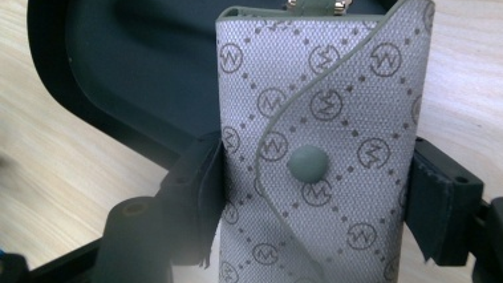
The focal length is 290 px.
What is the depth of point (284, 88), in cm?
7.2
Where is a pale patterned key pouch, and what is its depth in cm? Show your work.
Position in the image: (323, 71)
Endpoints: (223, 138), (414, 138)
Apparent size = 414 − 223 = 191 px
Actual size ≈ 5.0 cm
Depth = focal length × actual size / apparent size = 290 × 5.0 / 191 = 7.6 cm
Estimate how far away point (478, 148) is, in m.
0.155
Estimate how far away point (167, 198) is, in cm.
6.6
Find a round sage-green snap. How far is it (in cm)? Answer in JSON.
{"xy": [307, 164], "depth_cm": 7.3}
